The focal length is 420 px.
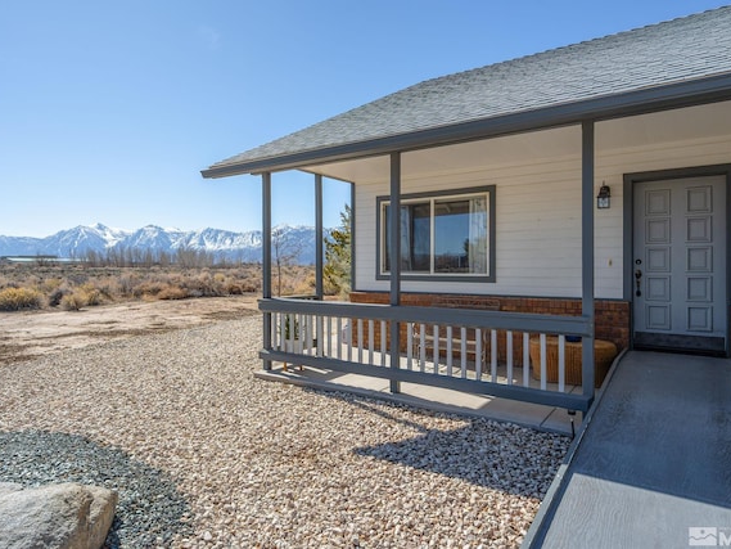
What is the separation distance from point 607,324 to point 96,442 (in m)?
6.00

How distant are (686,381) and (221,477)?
4453mm

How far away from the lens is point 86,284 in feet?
63.5

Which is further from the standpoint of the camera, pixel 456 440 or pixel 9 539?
pixel 456 440

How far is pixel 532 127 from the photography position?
13.1 feet

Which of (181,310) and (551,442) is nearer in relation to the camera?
(551,442)

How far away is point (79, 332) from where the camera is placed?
10613mm

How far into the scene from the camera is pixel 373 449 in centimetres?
372

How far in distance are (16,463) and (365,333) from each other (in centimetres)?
541

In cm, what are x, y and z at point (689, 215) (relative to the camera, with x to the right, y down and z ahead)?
(403, -74, 537)

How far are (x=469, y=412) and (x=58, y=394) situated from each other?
5.22 m

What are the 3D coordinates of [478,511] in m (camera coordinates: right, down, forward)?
(0.72, 1.51, 2.72)

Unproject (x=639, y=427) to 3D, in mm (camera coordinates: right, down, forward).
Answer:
(2139, 1197, 3363)

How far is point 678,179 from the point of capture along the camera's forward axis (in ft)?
17.7

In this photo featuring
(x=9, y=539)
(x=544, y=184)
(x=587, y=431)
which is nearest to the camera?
(x=9, y=539)

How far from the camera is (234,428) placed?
4209 millimetres

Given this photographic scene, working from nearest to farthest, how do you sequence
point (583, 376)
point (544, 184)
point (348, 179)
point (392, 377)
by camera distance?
point (583, 376), point (392, 377), point (544, 184), point (348, 179)

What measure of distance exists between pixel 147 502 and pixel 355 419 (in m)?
2.13

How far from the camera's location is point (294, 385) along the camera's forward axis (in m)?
5.81

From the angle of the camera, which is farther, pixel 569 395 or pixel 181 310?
pixel 181 310

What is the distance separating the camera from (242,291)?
73.3ft

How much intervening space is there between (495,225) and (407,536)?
16.3 ft

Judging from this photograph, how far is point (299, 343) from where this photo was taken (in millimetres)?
6034
